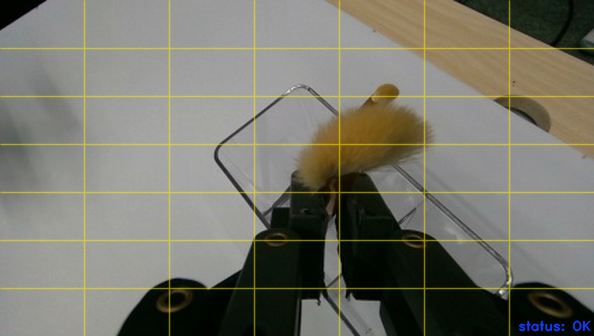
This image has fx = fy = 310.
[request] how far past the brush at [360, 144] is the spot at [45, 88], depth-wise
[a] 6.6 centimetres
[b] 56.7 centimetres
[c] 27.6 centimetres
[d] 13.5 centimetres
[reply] c
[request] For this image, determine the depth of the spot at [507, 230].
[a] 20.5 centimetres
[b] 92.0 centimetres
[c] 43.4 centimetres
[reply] a
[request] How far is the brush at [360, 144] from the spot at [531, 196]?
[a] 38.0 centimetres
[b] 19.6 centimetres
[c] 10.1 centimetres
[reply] b
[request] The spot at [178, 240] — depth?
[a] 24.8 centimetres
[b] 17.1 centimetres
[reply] a
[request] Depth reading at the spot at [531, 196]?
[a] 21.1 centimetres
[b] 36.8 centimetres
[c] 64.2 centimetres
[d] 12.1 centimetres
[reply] a
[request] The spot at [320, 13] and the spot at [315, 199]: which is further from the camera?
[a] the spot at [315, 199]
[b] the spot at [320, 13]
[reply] b
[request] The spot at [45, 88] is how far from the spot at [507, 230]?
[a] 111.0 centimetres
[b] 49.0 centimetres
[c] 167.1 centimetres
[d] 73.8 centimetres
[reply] b
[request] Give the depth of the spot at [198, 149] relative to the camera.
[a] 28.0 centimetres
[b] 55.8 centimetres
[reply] a
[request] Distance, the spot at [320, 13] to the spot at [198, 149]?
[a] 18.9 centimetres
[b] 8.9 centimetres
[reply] a
